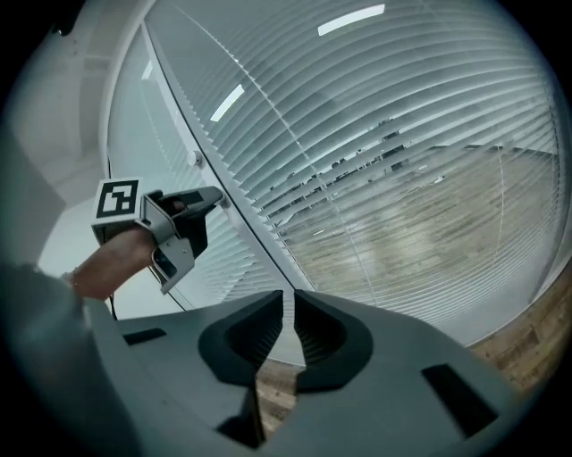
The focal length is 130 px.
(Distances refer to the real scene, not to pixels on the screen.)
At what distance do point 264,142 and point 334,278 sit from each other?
30.0 centimetres

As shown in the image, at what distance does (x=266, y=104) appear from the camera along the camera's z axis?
176 millimetres

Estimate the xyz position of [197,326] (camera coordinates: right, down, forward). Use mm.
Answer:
(-42, 47, 49)

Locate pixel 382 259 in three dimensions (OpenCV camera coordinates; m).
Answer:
(0.178, 0.060, 0.219)

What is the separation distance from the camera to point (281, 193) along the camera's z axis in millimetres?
238

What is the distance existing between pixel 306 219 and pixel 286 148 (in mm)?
125

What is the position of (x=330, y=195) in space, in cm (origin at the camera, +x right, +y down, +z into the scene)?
(7.0, -5.2, 20.9)

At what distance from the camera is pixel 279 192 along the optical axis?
0.783 ft

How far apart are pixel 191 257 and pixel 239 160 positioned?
19.1cm

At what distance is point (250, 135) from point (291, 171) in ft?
0.334

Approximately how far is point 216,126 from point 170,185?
0.946 feet

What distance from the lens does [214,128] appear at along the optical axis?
222mm

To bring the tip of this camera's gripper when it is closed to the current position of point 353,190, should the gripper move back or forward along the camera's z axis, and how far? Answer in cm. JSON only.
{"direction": "forward", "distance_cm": 8.6}

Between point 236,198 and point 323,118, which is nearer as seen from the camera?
point 323,118

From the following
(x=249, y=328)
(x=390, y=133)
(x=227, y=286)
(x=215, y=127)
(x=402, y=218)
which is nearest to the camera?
(x=249, y=328)

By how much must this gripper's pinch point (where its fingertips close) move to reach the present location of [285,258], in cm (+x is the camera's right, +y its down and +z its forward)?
(0.4, 1.6, 19.1)

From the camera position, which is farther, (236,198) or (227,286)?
(227,286)

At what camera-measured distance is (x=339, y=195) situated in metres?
0.203

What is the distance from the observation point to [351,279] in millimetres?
262

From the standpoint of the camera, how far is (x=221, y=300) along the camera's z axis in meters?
0.563

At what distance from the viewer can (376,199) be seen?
0.184 m

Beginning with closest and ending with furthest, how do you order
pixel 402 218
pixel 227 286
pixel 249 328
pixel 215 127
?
1. pixel 249 328
2. pixel 402 218
3. pixel 215 127
4. pixel 227 286

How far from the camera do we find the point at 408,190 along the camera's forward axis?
0.520ft

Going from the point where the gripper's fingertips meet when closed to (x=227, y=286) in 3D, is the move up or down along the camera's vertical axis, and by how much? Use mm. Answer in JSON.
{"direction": "down", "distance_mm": 170}

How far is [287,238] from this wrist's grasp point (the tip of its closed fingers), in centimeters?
17.1

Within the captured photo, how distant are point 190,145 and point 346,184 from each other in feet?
1.036

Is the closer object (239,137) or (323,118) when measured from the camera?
(323,118)
